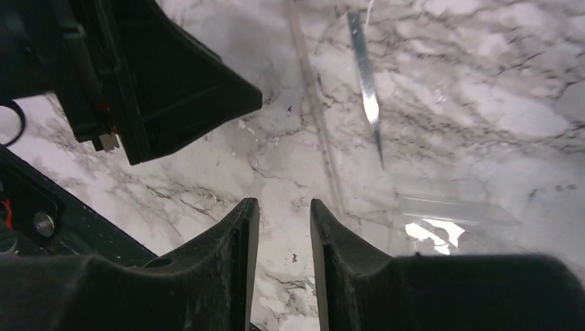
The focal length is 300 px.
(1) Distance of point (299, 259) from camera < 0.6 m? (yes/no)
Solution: yes
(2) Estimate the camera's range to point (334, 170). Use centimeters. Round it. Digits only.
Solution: 25
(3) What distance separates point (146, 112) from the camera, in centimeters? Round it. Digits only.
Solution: 14
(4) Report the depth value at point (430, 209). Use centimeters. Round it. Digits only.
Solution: 24
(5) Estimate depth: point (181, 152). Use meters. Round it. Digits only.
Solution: 0.29
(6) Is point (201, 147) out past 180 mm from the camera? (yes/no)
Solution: yes
